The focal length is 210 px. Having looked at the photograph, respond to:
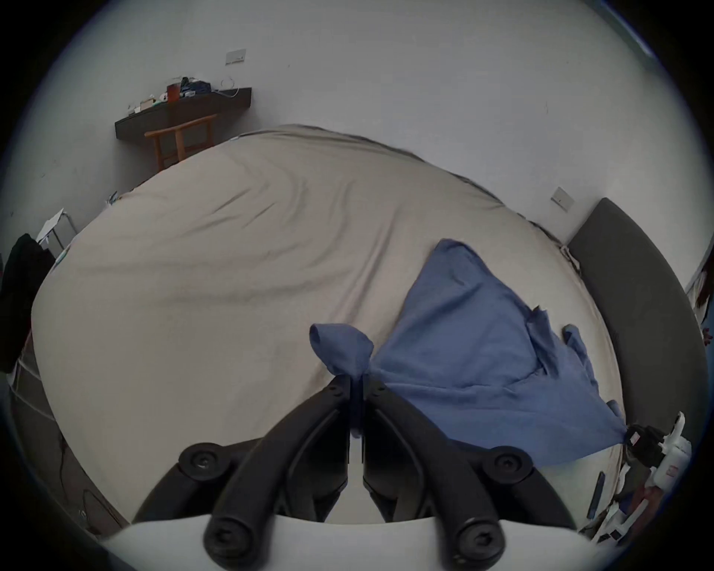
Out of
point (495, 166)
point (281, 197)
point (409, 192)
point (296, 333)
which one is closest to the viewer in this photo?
point (296, 333)

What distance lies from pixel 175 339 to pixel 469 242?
64.2 cm

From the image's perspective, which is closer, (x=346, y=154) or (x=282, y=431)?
(x=282, y=431)

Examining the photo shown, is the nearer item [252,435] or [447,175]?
[252,435]

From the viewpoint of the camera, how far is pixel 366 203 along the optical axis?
1.608 feet

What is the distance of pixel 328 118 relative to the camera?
3.031 ft

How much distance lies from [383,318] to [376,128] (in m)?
1.078

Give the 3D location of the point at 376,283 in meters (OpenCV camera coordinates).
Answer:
(0.031, -0.004, 0.336)

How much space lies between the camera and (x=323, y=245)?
36.0 cm

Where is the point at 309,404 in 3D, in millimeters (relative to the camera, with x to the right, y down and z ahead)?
(-20, 51, 80)

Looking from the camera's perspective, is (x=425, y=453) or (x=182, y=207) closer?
(x=425, y=453)

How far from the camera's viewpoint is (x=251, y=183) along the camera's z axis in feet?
1.476

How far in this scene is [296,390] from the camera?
0.208 m

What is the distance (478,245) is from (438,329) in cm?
34.8

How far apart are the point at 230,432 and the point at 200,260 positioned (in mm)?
256

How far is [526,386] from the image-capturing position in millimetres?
261

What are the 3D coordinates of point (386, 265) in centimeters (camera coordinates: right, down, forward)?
(5.2, -3.6, 36.6)

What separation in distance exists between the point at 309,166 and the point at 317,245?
1.237ft

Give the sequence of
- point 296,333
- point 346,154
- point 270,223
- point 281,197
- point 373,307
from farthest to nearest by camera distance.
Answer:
point 346,154, point 281,197, point 270,223, point 373,307, point 296,333

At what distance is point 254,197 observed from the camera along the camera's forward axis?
1.353ft

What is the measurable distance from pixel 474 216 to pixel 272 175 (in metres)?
0.661

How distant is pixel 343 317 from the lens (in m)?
0.282

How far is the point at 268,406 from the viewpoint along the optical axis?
0.188 metres
